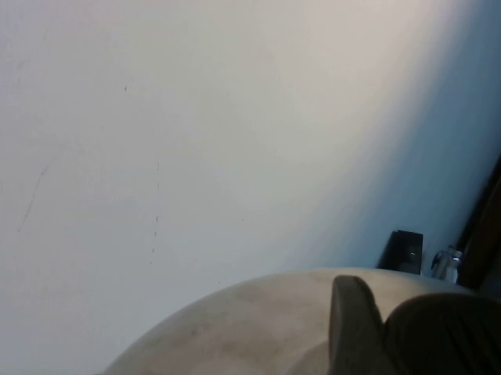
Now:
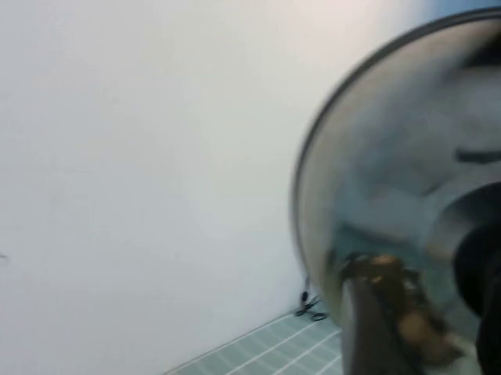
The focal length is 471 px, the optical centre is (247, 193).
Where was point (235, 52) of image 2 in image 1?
[239, 65]
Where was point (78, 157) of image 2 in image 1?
[69, 135]
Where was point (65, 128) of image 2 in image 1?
[61, 104]
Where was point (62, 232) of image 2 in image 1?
[38, 207]
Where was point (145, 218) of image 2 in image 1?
[123, 209]
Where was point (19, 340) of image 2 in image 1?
out of view
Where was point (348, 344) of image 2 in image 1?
on the gripper
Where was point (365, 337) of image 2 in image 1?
on the gripper
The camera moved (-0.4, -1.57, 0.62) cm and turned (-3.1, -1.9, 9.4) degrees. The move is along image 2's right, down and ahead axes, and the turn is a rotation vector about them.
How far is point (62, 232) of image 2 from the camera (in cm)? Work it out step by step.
Match in image 1: (38, 207)
Lens distortion: small
With the camera's turn undone = (38, 207) rotated by (3.1, 1.9, -9.4) degrees = (60, 214)
Parallax in y = 214 - 232 = -18 px
Pixels from centre = 214 - 193 = 21 px
Depth = (focal length * move down - pixels from centre * move ahead) / parallax = (471 * (-1.57) - 21 * 0.62) / (-18) = (-739.47 - 13.02) / (-18) = -752.49 / (-18) = 41.8 cm
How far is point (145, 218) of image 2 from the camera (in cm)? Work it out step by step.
Match in image 1: (123, 209)
Lens distortion: small
With the camera's turn undone = (123, 209) rotated by (3.1, 1.9, -9.4) degrees = (142, 202)
Parallax in y = 202 - 218 = -16 px
Pixels from centre = 202 - 193 = 9 px
Depth = (focal length * move down - pixels from centre * move ahead) / parallax = (471 * (-1.57) - 9 * 0.62) / (-16) = (-739.47 - 5.58) / (-16) = -745.05 / (-16) = 46.6 cm
